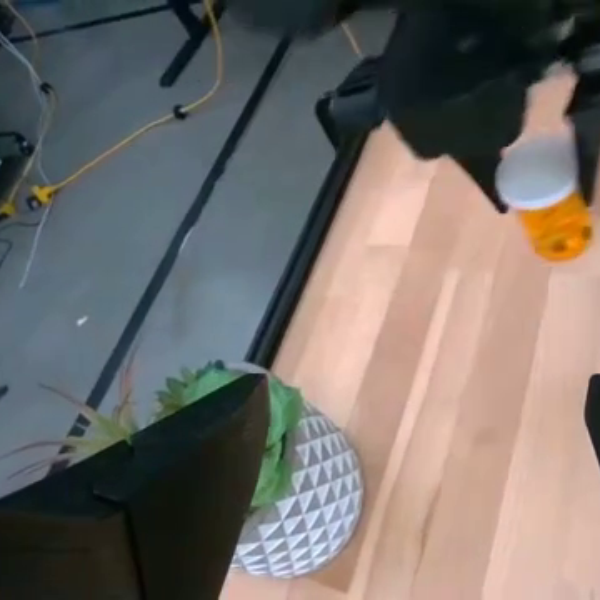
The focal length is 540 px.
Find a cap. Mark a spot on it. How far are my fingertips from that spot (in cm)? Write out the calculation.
Where the fingertips would meet: pixel (416, 399), depth ~ 11.0 cm
Cap: pixel (537, 167), depth ~ 28.7 cm
Ahead = object depth - fingertip depth = 28.7 - 11.0 = 17.7 cm
Right of the fingertips ~ 8.1 cm
Down from the fingertips ~ -9.3 cm
Distance = sqrt(ahead**2 + right**2 + down**2) = sqrt(17.7**2 + 8.1**2 + (-9.3)**2) = 21.6 cm
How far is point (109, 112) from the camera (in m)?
2.910
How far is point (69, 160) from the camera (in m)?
2.796
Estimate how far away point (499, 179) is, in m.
0.295
